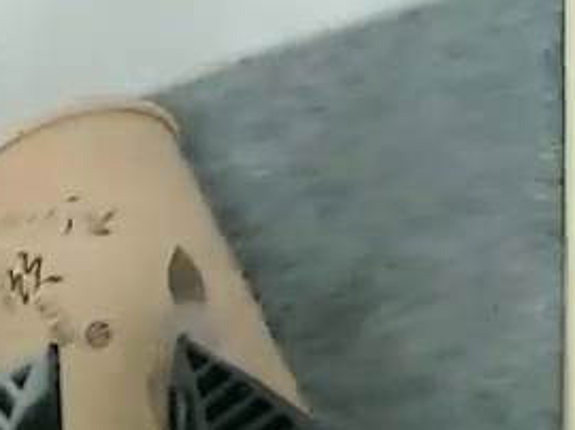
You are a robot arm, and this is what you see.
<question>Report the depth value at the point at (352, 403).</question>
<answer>roughly 8.6 inches</answer>
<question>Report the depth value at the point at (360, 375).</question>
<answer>roughly 8.7 inches</answer>
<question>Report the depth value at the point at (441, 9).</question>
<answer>roughly 10.6 inches</answer>
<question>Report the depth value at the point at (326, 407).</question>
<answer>roughly 8.6 inches</answer>
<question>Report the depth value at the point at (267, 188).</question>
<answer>roughly 9.6 inches</answer>
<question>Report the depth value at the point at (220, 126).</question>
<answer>roughly 9.9 inches</answer>
